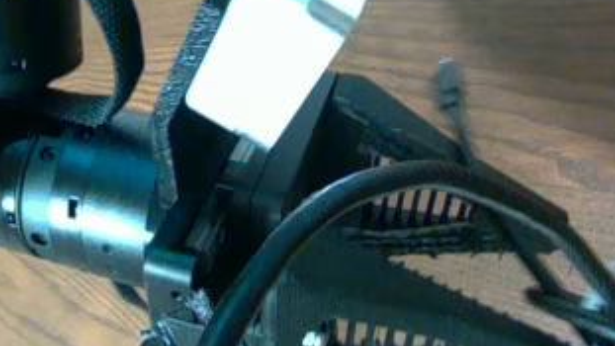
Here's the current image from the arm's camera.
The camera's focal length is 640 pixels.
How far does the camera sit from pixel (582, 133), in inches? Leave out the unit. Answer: 12.4
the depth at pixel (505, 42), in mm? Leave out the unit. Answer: 351
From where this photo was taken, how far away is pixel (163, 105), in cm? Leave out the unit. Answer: 15.1
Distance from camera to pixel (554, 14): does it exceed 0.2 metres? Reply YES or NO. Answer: YES
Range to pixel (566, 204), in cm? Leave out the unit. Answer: 31.4
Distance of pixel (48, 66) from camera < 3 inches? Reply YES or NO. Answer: NO
